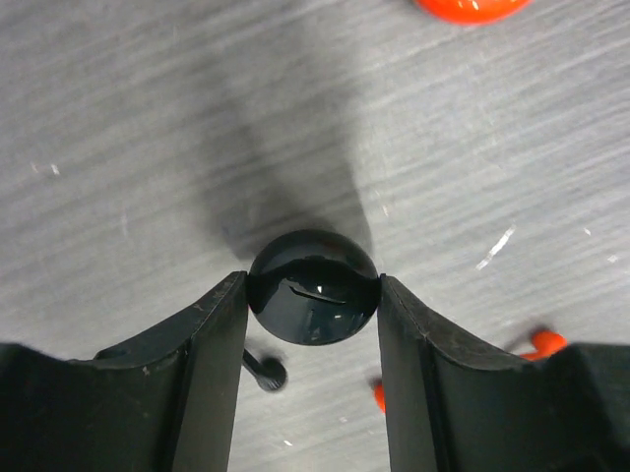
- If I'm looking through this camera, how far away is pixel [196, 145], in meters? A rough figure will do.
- 0.13 meters
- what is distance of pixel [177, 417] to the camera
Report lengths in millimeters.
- 72 millimeters
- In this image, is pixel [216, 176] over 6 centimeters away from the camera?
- yes
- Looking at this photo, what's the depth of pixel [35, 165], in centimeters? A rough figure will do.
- 13 centimeters
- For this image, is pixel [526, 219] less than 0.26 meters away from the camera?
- yes
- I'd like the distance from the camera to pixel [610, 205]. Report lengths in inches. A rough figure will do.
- 6 inches
